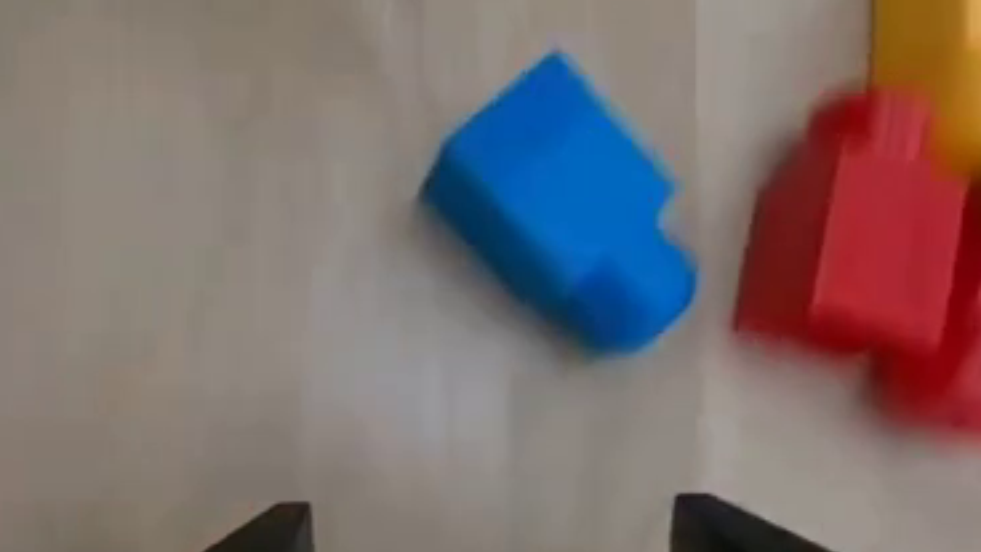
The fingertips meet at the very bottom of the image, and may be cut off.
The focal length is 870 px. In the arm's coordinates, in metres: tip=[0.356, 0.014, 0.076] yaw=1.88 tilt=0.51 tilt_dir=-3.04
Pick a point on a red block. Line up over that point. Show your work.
Red block: at (857, 220)
Spot straight below the gripper: (407, 524)
Offset right in the image ≈ 0.091 m
Offset up in the image ≈ 0.064 m
Image right, in the arm's axes = (cos(yaw), sin(yaw)) = (cos(1.88), sin(1.88)) = (-0.304, 0.953)
Image up, in the arm's axes = (-sin(yaw), cos(yaw)) = (-0.953, -0.304)
Move = offset right × image right + offset up × image up = 0.091 × (-0.304, 0.953) + 0.064 × (-0.953, -0.304) = (-0.089, 0.067) m
Target = tip + move = (0.356, 0.014) + (-0.089, 0.067) = (0.267, 0.081) m
Distance to move = √((-0.089)² + 0.067²) = 0.111 m
Lined up before the move (within 0.02 m)? 0.111 ≥ 0.02, so no
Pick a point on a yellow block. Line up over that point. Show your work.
Yellow block: at (979, 25)
Spot straight below the gripper: (407, 524)
Offset right in the image ≈ 0.123 m
Offset up in the image ≈ 0.110 m
Image right, in the arm's axes = (cos(yaw), sin(yaw)) = (cos(1.88), sin(1.88)) = (-0.304, 0.953)
Image up, in the arm's axes = (-sin(yaw), cos(yaw)) = (-0.953, -0.304)
Move = offset right × image right + offset up × image up = 0.123 × (-0.304, 0.953) + 0.110 × (-0.953, -0.304) = (-0.142, 0.084) m
Target = tip + move = (0.356, 0.014) + (-0.142, 0.084) = (0.214, 0.098) m
Distance to move = √((-0.142)² + 0.084²) = 0.165 m
Lined up before the move (within 0.02 m)? 0.165 ≥ 0.02, so no
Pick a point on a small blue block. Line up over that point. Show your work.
Small blue block: at (547, 188)
Spot straight below the gripper: (407, 524)
Offset right in the image ≈ 0.024 m
Offset up in the image ≈ 0.067 m
Image right, in the arm's axes = (cos(yaw), sin(yaw)) = (cos(1.88), sin(1.88)) = (-0.304, 0.953)
Image up, in the arm's axes = (-sin(yaw), cos(yaw)) = (-0.953, -0.304)
Move = offset right × image right + offset up × image up = 0.024 × (-0.304, 0.953) + 0.067 × (-0.953, -0.304) = (-0.071, 0.003) m
Target = tip + move = (0.356, 0.014) + (-0.071, 0.003) = (0.285, 0.017) m
Distance to move = √((-0.071)² + 0.003²) = 0.071 m
Lined up before the move (within 0.02 m)? 0.071 ≥ 0.02, so no
